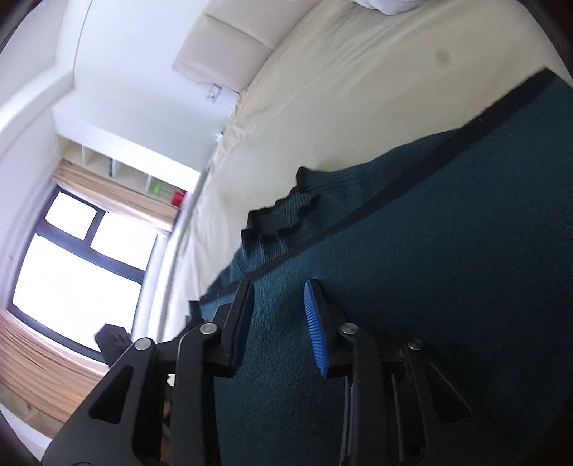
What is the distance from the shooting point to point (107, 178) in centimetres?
204.8

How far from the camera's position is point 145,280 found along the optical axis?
217.2 centimetres

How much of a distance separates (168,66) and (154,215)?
1671mm

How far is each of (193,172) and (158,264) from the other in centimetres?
115.2

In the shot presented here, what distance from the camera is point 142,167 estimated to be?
1.97 metres

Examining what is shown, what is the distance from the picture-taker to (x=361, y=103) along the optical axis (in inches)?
7.74

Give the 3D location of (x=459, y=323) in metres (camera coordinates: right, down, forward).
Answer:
(0.077, 0.040, 0.065)

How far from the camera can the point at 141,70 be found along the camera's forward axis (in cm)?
138.6

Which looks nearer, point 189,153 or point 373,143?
point 373,143

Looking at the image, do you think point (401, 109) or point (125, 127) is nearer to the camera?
point (401, 109)

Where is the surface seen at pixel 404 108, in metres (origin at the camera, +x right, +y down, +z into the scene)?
(0.106, -0.104, 0.145)

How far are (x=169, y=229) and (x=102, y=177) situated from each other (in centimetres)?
113.9

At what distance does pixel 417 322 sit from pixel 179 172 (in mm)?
2326

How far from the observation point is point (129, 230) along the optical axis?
231.4 cm

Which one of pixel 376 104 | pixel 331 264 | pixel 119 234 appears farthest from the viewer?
pixel 119 234

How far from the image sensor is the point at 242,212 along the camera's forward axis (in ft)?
1.22

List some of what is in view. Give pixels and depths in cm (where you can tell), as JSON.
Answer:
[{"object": "garment", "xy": [447, 251], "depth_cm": 8.1}, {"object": "window", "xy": [72, 258]}]

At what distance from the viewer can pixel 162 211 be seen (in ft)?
7.80
